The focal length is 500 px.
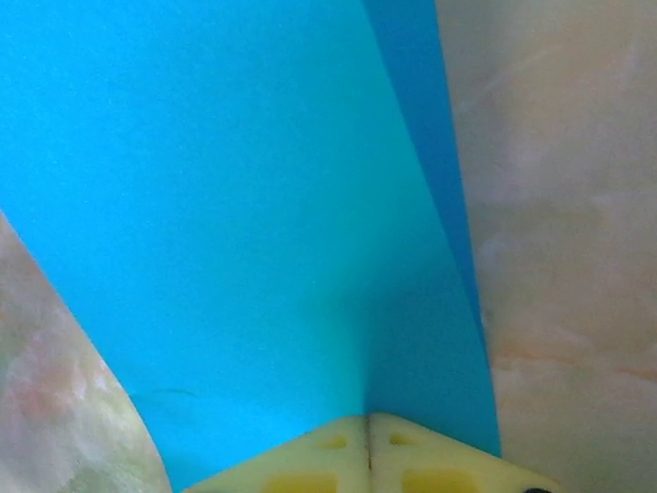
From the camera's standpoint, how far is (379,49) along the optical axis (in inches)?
2.71

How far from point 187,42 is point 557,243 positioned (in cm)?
6.8

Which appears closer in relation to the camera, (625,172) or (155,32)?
(625,172)

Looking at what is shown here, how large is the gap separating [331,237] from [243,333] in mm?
32

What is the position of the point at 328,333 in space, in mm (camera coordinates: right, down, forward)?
(0, 16, 90)

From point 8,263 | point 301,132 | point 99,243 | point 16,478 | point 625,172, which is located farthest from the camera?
point 16,478

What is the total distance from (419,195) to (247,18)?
39mm

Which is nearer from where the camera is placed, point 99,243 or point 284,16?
point 284,16

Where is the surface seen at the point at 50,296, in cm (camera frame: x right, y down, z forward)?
(-8.6, 1.5, 15.9)

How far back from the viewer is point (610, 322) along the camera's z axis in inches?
2.51

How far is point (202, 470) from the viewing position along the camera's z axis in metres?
0.131

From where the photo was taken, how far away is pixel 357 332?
86 mm

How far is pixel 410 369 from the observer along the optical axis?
83 millimetres

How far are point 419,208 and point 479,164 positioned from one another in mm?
11

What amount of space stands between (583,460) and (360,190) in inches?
2.06

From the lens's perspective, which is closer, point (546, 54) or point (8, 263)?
point (546, 54)

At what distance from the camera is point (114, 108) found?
0.102m

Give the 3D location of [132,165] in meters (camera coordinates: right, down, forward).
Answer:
(-0.040, -0.017, 0.106)

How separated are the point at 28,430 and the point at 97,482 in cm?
4.7

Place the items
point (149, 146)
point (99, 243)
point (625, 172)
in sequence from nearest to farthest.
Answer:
point (625, 172)
point (149, 146)
point (99, 243)

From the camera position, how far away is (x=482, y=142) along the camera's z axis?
0.067 metres

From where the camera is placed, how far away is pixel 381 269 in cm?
8.0

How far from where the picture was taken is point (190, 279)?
107 mm
